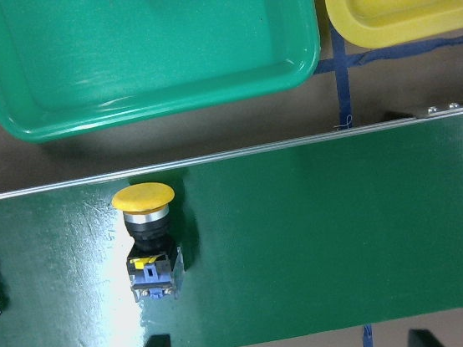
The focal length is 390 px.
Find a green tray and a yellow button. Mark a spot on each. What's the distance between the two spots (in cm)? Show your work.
Green tray: pixel (77, 67), depth ~ 30.7 cm
Yellow button: pixel (140, 198), depth ~ 24.6 cm
Difference across the image ~ 12.5 cm
Depth difference = 30.7 - 24.6 = 6.1 cm
Distance = sqrt(difference across the image**2 + depth difference**2) = sqrt(12.5**2 + 6.1**2) = 13.9 cm
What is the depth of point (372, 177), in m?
0.267
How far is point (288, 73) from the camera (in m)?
0.295
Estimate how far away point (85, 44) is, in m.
0.303
